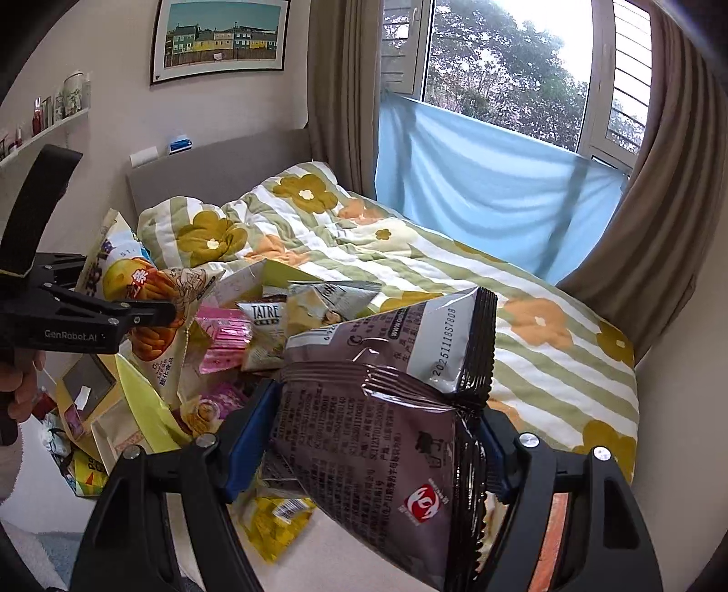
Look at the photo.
**Question:** Locate a brown snack bag with one point.
**Answer:** (377,410)

**Question:** If I'm looking through this camera, how far away is the spot at (348,421)? Roughly is fine. Answer in a sentence.
**Answer:** In camera coordinates, the spot at (348,421) has a depth of 89 millimeters.

**Question:** What distance is the spot at (411,373) from the camera at? Roughly is fine. Answer in a sentence.
**Answer:** The distance from the camera to the spot at (411,373) is 93 millimeters.

